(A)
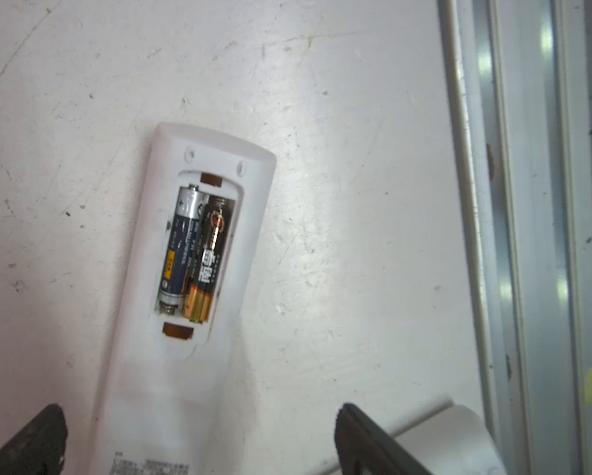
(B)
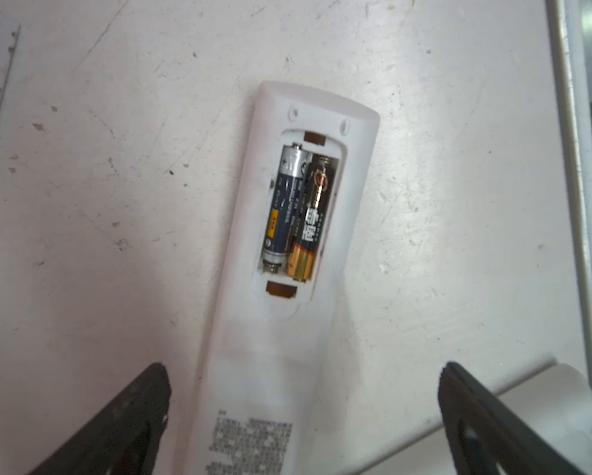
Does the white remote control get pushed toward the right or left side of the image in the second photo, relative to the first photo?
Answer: right
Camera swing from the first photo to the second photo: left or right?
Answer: left
